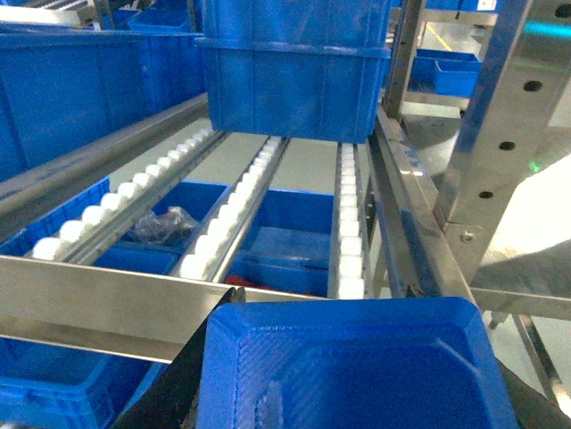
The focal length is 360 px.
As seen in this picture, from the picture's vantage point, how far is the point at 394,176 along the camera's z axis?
530mm

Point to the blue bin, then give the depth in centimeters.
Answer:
(295, 89), 66.5 centimeters

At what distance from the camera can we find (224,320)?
0.214ft

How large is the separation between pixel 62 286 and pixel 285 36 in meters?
0.537

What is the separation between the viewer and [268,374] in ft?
0.197

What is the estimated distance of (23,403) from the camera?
606mm

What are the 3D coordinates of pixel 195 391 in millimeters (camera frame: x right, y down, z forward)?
(-19, 32, 69)

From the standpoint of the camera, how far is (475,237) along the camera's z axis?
361 mm

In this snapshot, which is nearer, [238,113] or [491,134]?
[491,134]

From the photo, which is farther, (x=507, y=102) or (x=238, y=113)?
(x=238, y=113)

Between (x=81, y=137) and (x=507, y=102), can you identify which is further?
(x=81, y=137)

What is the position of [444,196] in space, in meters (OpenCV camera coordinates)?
(0.152, -0.028, 0.366)

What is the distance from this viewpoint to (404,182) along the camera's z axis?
467 millimetres

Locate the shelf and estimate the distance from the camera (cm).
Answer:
(106,299), 28.5 cm

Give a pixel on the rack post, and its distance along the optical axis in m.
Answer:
(508, 106), 0.279 m

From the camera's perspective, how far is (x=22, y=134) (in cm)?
46.4

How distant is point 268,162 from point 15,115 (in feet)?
1.127

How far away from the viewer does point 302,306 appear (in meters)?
0.065

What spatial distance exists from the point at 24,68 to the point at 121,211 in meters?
0.224

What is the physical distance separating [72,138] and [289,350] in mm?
616
